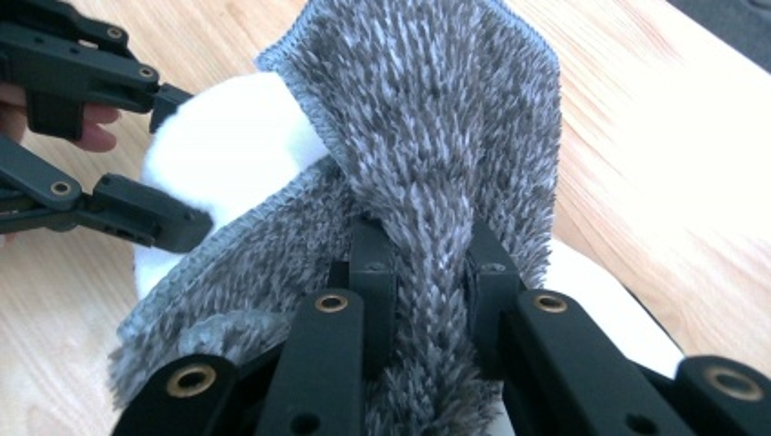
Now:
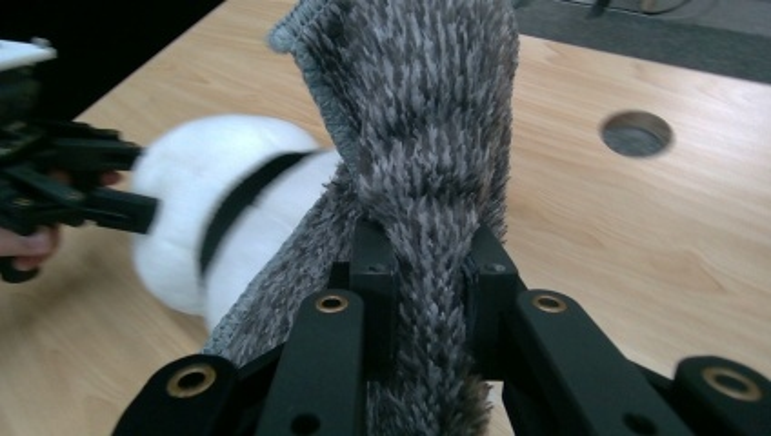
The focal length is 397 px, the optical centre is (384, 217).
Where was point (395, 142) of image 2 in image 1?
moved
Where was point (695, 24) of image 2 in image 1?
out of view
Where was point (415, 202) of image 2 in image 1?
moved
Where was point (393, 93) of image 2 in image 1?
moved
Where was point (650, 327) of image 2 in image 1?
out of view
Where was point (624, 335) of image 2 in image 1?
out of view
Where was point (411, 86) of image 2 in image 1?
moved
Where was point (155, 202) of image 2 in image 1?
[187, 218]
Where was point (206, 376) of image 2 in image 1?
on the gripper
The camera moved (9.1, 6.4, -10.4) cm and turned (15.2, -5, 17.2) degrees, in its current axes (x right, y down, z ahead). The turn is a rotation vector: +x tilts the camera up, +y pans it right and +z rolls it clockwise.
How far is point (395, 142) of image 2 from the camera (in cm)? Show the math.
Match in image 1: it moved, so can't triangulate
Depth ~ 8.3 cm
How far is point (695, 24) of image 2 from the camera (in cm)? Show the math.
Match in image 1: out of view, so can't triangulate
Depth ~ 123.1 cm
